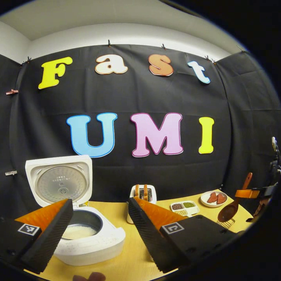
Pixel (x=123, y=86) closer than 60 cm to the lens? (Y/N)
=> N
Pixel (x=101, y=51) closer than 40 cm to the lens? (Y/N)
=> N
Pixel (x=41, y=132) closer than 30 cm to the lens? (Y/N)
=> N
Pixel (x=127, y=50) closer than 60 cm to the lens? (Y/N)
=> N
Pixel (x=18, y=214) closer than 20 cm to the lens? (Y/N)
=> N
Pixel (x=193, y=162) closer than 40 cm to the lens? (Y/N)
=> N
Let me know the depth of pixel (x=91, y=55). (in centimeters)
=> 72.6 cm
